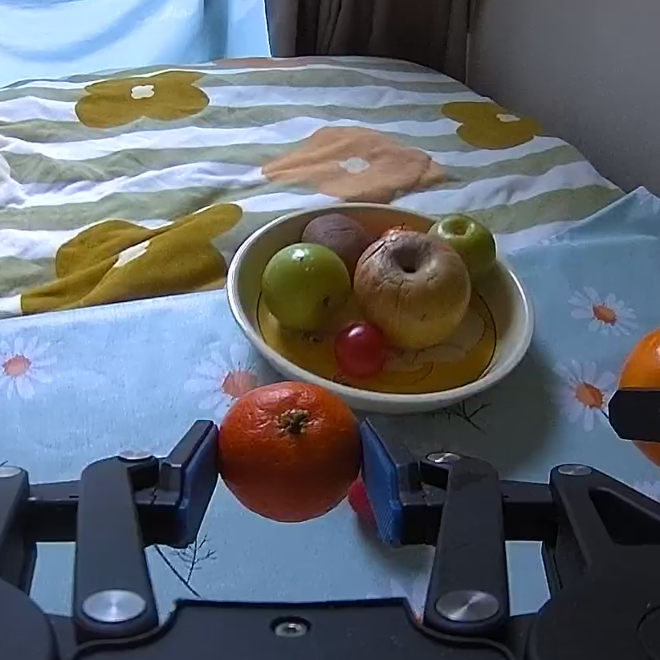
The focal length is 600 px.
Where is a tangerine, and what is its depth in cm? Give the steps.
Location: (289, 450)
Opposite edges: (289, 381), (289, 522)
Span in pixels = 522 - 381 = 141 px
Actual span ≈ 3.5 cm
Distance from the camera = focal length · actual span / span in pixels = 600 · 3.5 / 141 = 14.9 cm
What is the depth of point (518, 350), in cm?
33.8
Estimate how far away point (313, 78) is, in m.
1.21
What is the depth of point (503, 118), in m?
1.13
